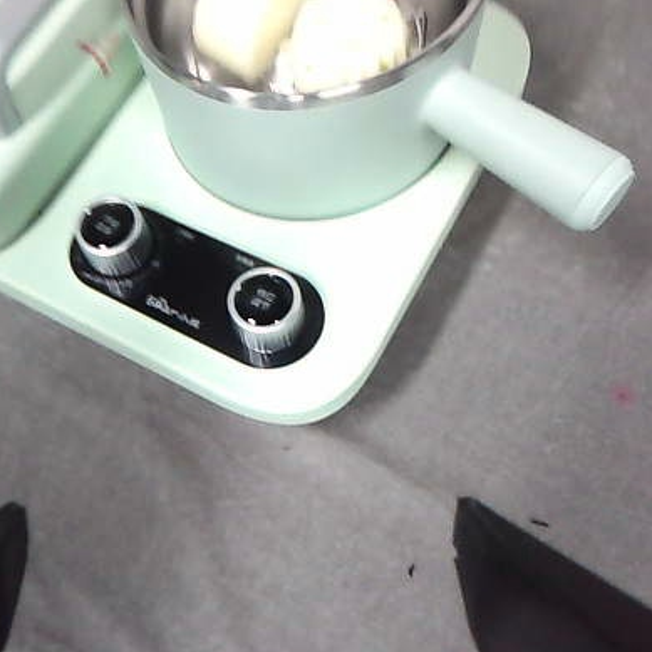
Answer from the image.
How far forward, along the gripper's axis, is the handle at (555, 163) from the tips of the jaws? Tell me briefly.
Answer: 184 mm ahead.
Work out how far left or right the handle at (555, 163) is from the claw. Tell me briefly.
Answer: I'd say 117 mm to the right.
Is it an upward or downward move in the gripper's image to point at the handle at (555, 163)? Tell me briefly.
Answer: Move the hand up.
